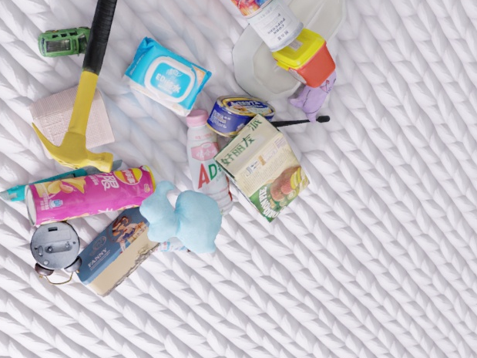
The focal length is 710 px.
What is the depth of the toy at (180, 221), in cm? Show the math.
Opposite edges: (140, 205), (220, 228)
True size ≈ 14.5 cm
Apparent size = √((220 − 140)² + (228 − 205)²) = 83 px
Distance from the camera = focal length × true size / apparent size = 710 × 14.5 / 83 = 124.0 cm
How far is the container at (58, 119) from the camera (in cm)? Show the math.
Opposite edges: (31, 116), (108, 116)
True size ≈ 12.5 cm
Apparent size = 108 − 31 = 77 px
Distance from the camera = focal length × true size / apparent size = 710 × 12.5 / 77 = 115.3 cm
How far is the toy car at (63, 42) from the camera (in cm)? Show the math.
Opposite edges: (38, 45), (88, 39)
True size ≈ 7.9 cm
Apparent size = √((88 − 38)² + (45 − 39)²) = 50 px
Distance from the camera = focal length × true size / apparent size = 710 × 7.9 / 50 = 112.2 cm
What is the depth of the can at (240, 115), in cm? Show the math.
Opposite edges: (211, 128), (266, 102)
True size ≈ 10.7 cm
Apparent size = √((266 − 211)² + (128 − 102)²) = 61 px
Distance from the camera = focal length × true size / apparent size = 710 × 10.7 / 61 = 124.5 cm
